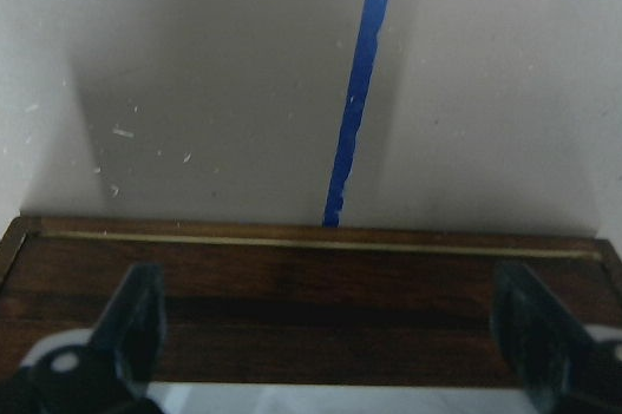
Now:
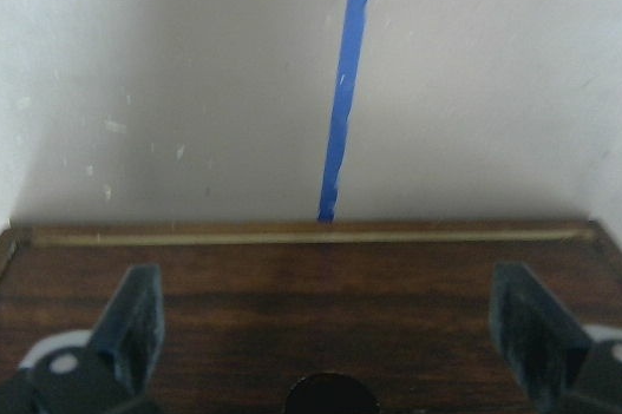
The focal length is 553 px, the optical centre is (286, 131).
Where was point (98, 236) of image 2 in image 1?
[106, 232]
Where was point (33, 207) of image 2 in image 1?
[42, 200]
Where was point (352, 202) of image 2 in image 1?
[357, 211]
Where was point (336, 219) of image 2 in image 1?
[341, 226]
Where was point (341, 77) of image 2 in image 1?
[349, 98]
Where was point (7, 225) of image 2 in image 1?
[17, 215]
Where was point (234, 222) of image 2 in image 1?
[238, 222]
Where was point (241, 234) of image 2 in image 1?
[244, 235]
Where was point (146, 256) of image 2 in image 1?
[152, 255]
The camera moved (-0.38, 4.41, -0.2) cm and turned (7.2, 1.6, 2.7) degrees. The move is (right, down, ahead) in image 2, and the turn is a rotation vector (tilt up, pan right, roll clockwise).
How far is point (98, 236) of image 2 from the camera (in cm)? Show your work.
Match in image 1: (106, 232)
Lens distortion: small
Corrected for the turn = (106, 232) rotated by (-7.2, -1.6, -2.7) degrees = (89, 316)
Parallax in y = 316 - 236 = 80 px
Pixels from centre = 316 - 131 = 185 px
Depth = (focal length · move down - pixels from centre · move ahead) / parallax = (553 · 4.41 - 185 · (-0.2)) / 80 = (2438.73 - (-37)) / 80 = 2475.73 / 80 = 30.9 cm
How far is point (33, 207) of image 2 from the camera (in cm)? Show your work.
Match in image 1: (42, 200)
Lens distortion: small
Corrected for the turn = (42, 200) rotated by (-7.2, -1.6, -2.7) degrees = (22, 286)
Parallax in y = 286 - 207 = 79 px
Pixels from centre = 286 - 131 = 155 px
Depth = (focal length · move down - pixels from centre · move ahead) / parallax = (553 · 4.41 - 155 · (-0.2)) / 79 = (2438.73 - (-31)) / 79 = 2469.73 / 79 = 31.3 cm
